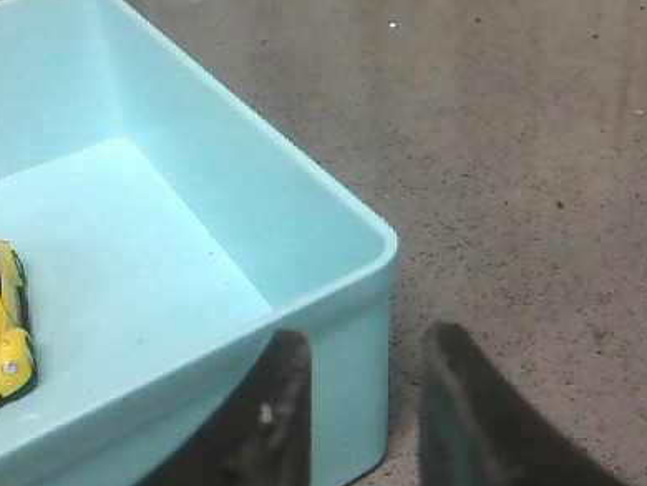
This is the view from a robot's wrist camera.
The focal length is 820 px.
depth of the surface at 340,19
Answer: 613 millimeters
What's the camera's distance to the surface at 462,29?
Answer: 581 millimeters
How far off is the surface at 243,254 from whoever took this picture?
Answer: 379 millimeters
